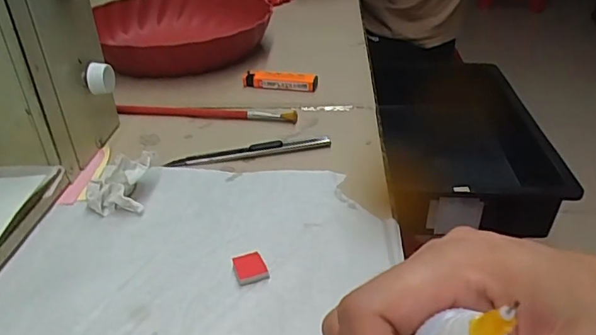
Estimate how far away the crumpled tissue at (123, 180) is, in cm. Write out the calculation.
Opposite edges: (87, 206), (152, 155)
Actual span across the line of sight ≈ 6.1 cm
Span in pixels = √((152 - 87)² + (206 - 155)²) = 83 px
Focal length ≈ 510 px
Distance = focal length × actual span / span in pixels = 510 × 6.1 / 83 = 37.5 cm
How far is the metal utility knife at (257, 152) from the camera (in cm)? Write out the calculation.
Opposite edges: (164, 164), (330, 139)
Actual span across the line of sight ≈ 14.4 cm
Span in pixels = √((330 - 164)² + (164 - 139)²) = 168 px
Distance = focal length × actual span / span in pixels = 510 × 14.4 / 168 = 43.7 cm
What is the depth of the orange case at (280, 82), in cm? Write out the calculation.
Opposite edges: (243, 79), (317, 83)
Actual span across the line of sight ≈ 8.1 cm
Span in pixels = √((317 - 243)² + (83 - 79)²) = 74 px
Distance = focal length × actual span / span in pixels = 510 × 8.1 / 74 = 55.8 cm
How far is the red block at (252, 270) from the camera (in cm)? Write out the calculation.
Opposite edges: (234, 273), (265, 263)
Actual span across the line of sight ≈ 2.0 cm
Span in pixels = √((265 - 234)² + (273 - 263)²) = 33 px
Distance = focal length × actual span / span in pixels = 510 × 2.0 / 33 = 30.9 cm
